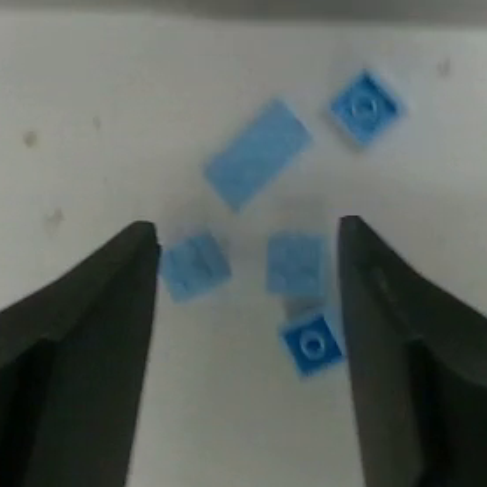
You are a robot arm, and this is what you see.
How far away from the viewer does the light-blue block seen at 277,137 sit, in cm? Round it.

20 cm

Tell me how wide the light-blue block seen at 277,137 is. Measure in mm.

16 mm

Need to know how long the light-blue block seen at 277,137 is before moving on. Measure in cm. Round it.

3 cm

